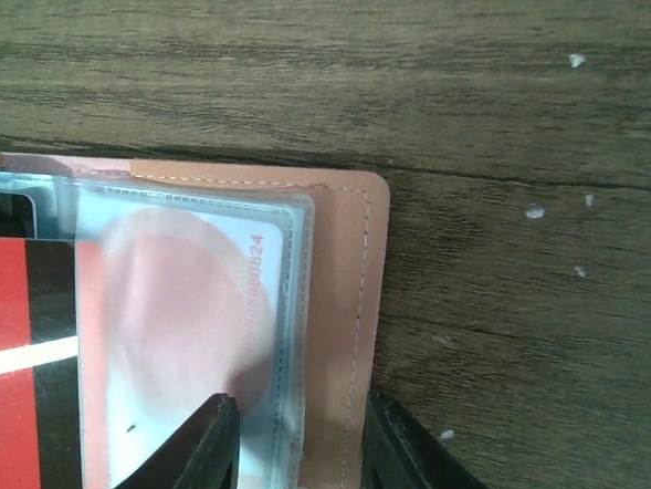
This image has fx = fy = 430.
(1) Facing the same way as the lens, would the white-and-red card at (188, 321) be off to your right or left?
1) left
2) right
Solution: 1) left
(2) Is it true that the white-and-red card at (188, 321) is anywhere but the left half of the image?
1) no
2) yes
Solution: 1) no
